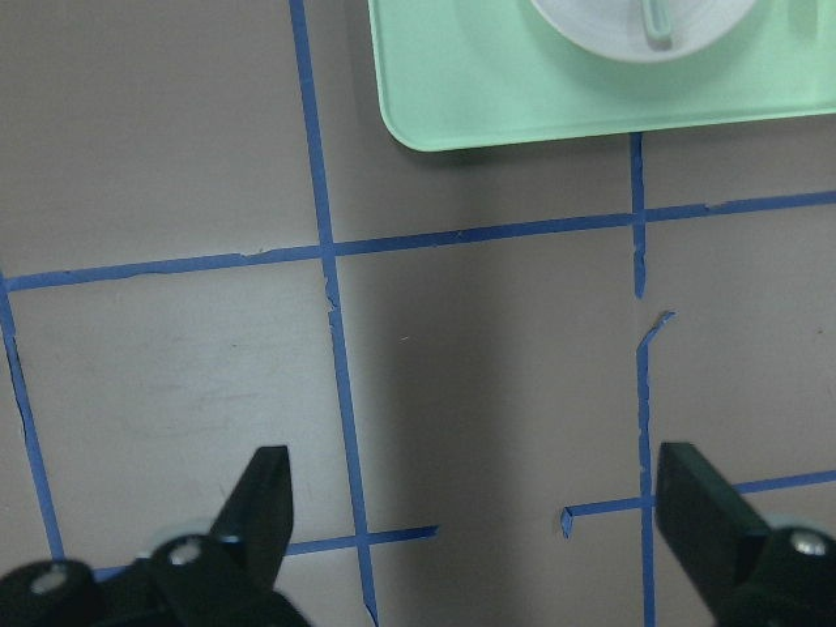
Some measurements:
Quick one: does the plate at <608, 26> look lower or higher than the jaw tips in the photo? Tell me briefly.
The plate at <608, 26> is higher in the photo.

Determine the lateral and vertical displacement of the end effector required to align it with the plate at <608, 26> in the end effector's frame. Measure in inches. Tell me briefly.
Adjust 4.3 inches to the right and 7.1 inches up.

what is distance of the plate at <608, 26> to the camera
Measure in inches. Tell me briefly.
Roughly 17.2 inches from the viewpoint.

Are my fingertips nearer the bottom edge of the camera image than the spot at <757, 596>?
No.

